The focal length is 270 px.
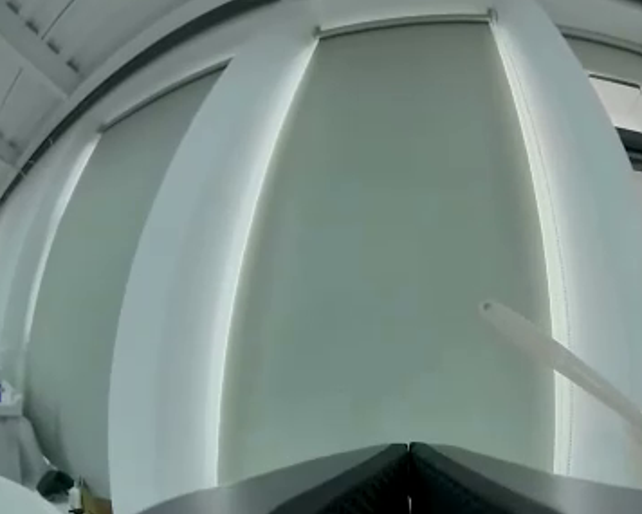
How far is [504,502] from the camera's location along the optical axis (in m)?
0.041

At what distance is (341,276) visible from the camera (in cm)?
65.6

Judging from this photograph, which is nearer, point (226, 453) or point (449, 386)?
point (449, 386)

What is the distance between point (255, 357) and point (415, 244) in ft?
1.577

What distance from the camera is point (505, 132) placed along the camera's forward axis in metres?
0.647

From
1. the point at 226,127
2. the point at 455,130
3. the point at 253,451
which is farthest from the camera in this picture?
the point at 226,127

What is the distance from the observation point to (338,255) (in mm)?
683

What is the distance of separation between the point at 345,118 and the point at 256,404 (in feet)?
2.895

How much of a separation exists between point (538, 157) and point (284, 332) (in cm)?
79.1

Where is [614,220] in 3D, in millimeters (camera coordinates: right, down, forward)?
(469, -91, 290)

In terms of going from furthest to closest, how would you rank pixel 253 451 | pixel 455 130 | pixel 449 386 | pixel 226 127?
pixel 226 127
pixel 455 130
pixel 253 451
pixel 449 386

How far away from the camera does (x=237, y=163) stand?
84.3 centimetres

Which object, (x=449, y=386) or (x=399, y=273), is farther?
(x=399, y=273)

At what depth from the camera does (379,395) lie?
51.2cm

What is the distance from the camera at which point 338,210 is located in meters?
0.739

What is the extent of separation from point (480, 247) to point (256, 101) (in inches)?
33.15

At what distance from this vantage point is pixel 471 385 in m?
0.441

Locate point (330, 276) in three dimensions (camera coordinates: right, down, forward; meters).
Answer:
(0.023, 0.047, 0.667)

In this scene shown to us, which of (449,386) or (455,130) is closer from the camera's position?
(449,386)

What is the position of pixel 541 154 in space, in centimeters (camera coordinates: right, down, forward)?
(52.9, -29.5, 54.0)

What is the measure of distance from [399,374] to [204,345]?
1.642ft

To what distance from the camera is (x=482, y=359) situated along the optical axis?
1.482ft

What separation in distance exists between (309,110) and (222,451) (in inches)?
43.02
